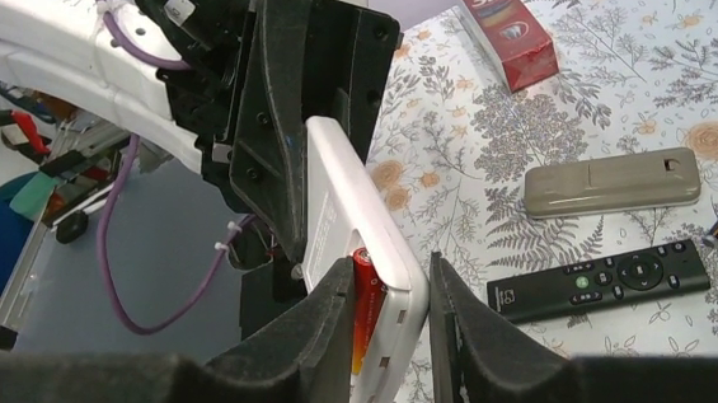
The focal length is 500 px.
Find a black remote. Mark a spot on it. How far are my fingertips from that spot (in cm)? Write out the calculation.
Where the fingertips would meet: at (394, 269), depth ≈ 14.9 cm
Black remote: at (669, 270), depth ≈ 34.3 cm
Ahead = object depth - fingertip depth = 34.3 - 14.9 = 19.4 cm
Right of the fingertips ≈ 18.8 cm
Down from the fingertips ≈ 2.6 cm
Distance = sqrt(ahead^2 + right^2 + down^2) = sqrt(19.4^2 + 18.8^2 + 2.6^2) = 27.1 cm
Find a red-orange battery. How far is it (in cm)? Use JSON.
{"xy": [369, 287], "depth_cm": 14.2}
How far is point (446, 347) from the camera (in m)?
0.096
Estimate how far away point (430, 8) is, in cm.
70.3
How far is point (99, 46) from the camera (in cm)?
35.7
